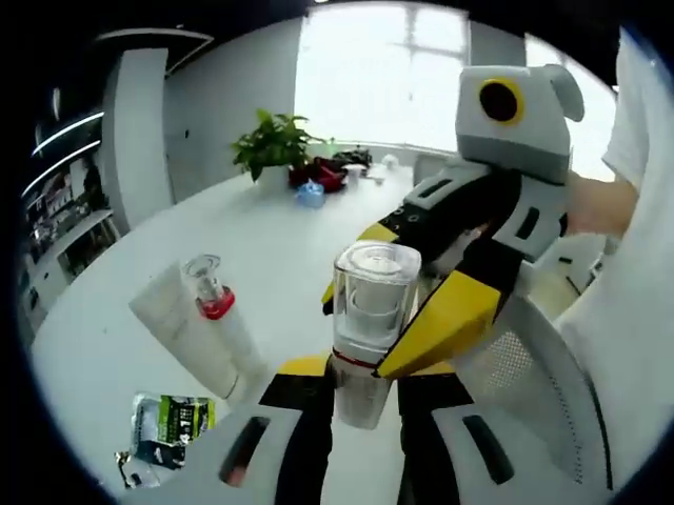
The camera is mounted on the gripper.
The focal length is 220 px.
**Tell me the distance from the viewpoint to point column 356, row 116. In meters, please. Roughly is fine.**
Roughly 1.86 metres

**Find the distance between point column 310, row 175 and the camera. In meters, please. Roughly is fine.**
Roughly 0.90 metres

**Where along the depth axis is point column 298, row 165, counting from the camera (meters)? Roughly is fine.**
Roughly 0.88 metres

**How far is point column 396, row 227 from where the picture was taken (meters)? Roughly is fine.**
Roughly 0.10 metres

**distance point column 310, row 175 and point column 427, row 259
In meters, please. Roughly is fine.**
Roughly 0.90 metres

